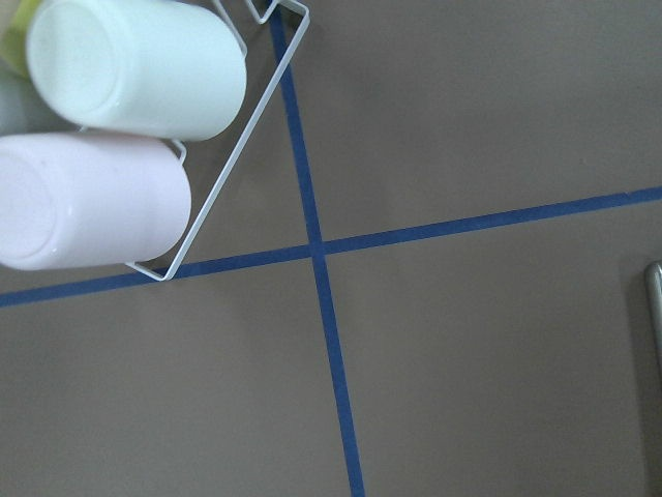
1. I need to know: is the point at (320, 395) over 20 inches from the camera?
no
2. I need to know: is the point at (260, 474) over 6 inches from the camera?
yes
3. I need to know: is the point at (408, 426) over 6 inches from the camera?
yes
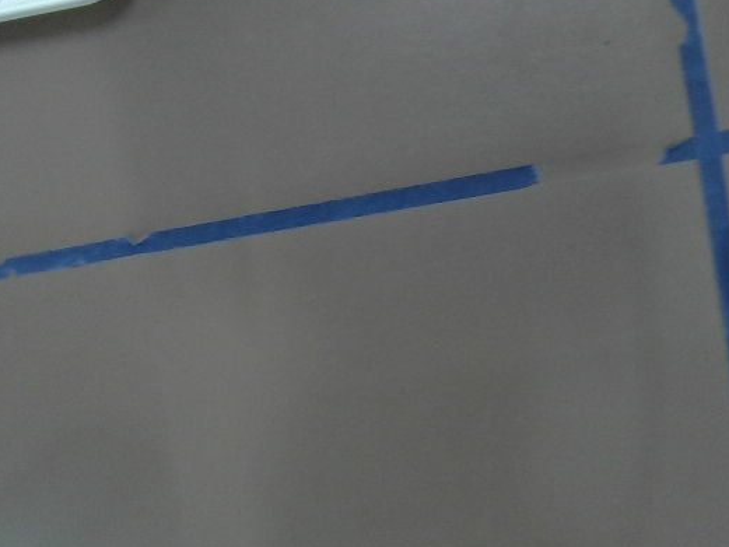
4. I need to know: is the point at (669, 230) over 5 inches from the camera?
yes
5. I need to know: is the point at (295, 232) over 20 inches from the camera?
no
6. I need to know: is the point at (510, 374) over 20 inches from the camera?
no
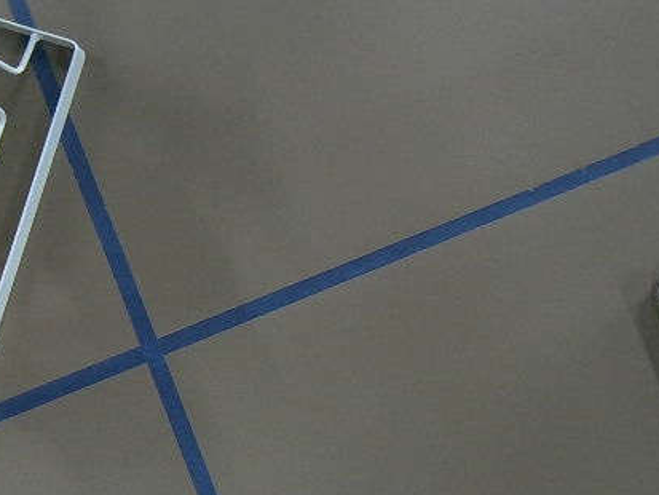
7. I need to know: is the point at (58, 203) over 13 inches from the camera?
yes
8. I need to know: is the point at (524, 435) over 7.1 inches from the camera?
yes
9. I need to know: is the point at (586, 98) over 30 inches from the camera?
no
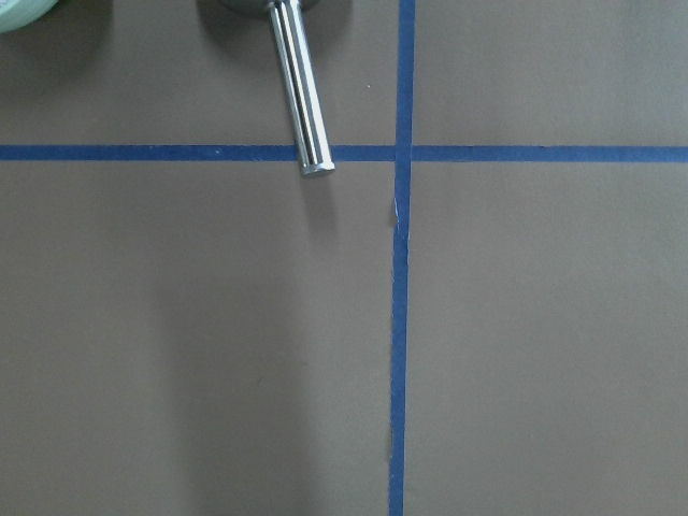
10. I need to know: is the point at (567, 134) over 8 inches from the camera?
yes
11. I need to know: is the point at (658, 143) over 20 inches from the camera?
no
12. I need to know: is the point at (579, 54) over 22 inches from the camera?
no
